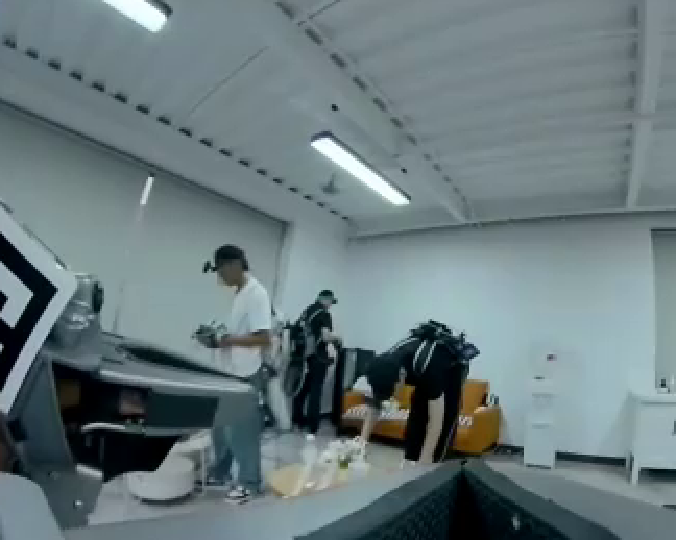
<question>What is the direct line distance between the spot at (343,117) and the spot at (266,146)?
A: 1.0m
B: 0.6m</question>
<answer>A</answer>
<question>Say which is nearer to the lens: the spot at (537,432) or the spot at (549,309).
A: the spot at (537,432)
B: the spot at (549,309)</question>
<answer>A</answer>
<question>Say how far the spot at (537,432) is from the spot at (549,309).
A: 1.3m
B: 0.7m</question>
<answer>A</answer>
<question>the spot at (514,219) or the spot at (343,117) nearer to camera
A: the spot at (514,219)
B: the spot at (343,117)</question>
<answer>B</answer>
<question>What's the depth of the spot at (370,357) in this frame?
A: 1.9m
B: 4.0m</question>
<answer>B</answer>
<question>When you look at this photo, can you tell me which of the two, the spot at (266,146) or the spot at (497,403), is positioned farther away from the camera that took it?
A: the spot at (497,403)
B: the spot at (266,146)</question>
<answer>B</answer>
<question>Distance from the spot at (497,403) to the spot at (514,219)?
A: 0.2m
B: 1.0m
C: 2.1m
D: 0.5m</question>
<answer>C</answer>
